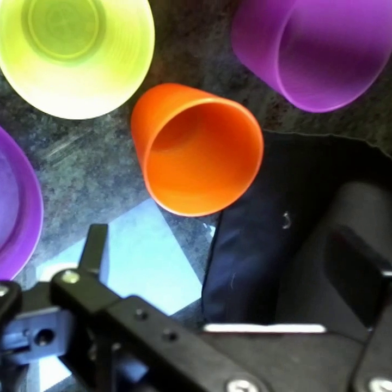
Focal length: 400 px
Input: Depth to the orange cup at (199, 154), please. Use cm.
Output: Approx. 29.6 cm.
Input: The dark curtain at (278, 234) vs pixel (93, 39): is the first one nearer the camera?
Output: No.
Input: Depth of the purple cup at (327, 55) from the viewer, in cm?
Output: Approx. 28.4 cm.
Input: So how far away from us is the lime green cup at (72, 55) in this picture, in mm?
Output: Approx. 262 mm.
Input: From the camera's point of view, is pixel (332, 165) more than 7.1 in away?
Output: Yes.
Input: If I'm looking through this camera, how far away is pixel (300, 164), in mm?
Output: Approx. 380 mm.
